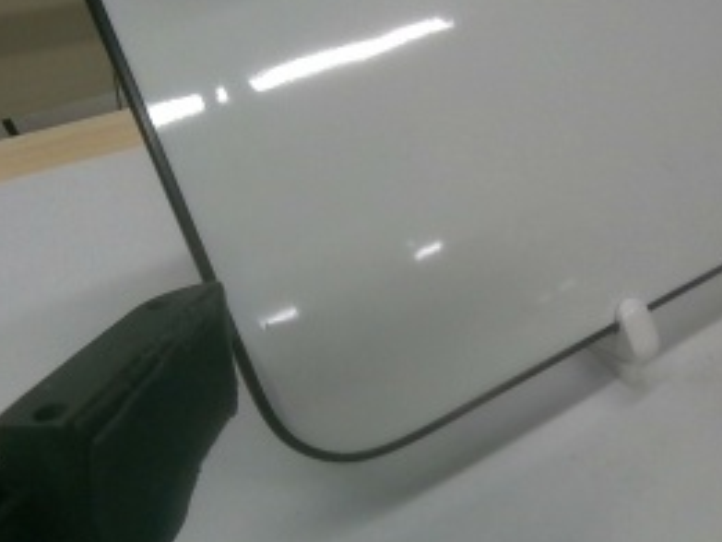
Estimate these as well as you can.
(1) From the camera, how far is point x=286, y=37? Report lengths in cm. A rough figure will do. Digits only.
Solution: 18
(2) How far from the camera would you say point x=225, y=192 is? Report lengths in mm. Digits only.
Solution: 172
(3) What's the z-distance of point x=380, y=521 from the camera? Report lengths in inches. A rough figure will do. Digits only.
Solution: 8
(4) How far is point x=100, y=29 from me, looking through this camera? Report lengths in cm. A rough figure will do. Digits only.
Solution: 17
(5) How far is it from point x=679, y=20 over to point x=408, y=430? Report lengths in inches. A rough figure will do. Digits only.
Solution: 7
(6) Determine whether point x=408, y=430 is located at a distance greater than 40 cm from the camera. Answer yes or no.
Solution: no
